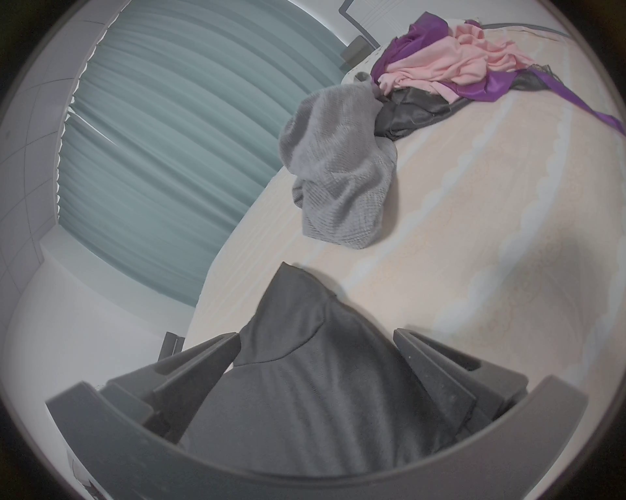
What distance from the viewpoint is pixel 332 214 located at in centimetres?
13.7

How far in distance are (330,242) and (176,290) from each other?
9.219 feet

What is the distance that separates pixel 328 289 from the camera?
0.153 meters

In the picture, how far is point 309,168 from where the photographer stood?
14.8 centimetres

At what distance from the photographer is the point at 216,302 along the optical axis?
0.560 metres

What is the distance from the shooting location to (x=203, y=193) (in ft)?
4.317

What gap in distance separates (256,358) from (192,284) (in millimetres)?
2480

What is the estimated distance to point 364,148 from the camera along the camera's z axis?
161 mm

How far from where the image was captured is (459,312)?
0.075 metres

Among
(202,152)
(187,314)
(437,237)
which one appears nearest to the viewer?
(437,237)

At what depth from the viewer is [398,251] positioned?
12.8cm

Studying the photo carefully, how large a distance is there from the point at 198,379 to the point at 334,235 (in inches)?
5.20

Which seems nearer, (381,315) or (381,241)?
(381,315)

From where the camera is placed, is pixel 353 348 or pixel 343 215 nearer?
pixel 353 348

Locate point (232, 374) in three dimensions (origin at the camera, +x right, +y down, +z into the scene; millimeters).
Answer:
(-117, 183, 200)

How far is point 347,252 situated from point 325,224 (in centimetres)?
4.4

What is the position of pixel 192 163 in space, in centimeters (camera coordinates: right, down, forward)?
(-101.5, -72.7, 114.3)

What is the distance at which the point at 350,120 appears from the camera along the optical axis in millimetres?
156

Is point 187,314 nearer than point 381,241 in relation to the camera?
No

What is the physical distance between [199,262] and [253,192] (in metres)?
1.145

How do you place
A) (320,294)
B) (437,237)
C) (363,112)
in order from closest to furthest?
(437,237)
(320,294)
(363,112)

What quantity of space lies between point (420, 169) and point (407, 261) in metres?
0.107

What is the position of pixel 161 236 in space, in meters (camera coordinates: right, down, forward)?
(-1.697, -0.148, 1.498)
